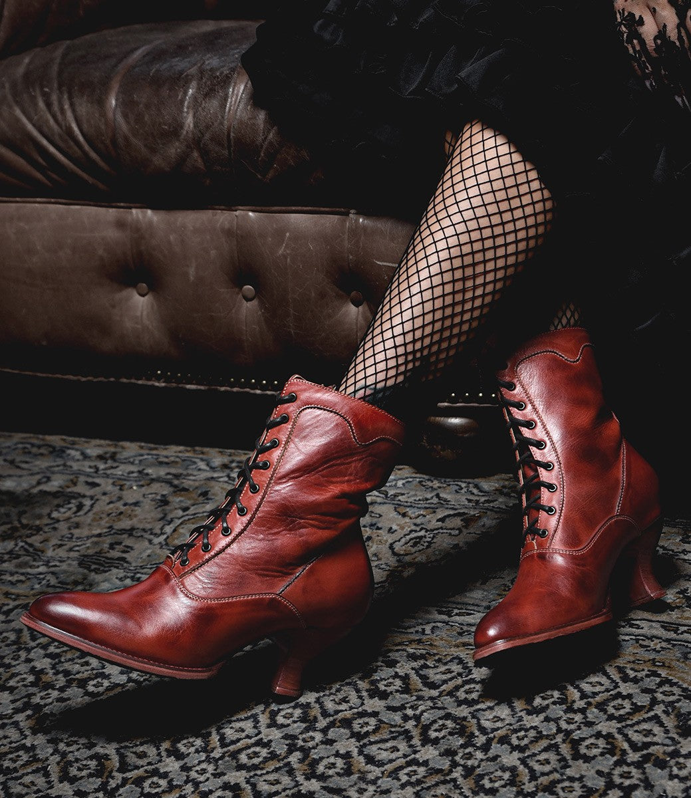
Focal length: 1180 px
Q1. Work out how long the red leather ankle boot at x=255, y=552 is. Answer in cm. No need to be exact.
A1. 28 centimetres

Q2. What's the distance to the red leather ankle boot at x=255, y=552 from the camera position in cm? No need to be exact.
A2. 88 centimetres

